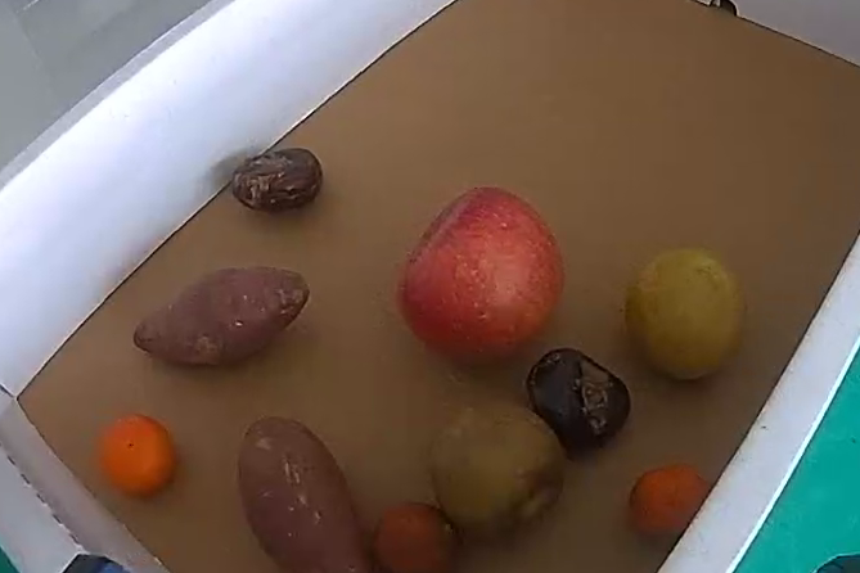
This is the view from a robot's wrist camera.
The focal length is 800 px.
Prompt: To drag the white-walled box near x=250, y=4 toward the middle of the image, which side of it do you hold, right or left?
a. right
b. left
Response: a.

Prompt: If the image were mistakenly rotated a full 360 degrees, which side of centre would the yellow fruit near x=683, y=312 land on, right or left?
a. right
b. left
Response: a.

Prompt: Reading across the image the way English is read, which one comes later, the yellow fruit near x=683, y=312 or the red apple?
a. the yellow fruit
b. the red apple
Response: a.

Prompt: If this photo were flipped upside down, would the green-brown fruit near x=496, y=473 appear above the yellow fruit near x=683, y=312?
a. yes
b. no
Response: a.

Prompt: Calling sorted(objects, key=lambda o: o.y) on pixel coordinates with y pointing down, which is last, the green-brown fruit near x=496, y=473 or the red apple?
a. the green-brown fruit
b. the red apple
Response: a.

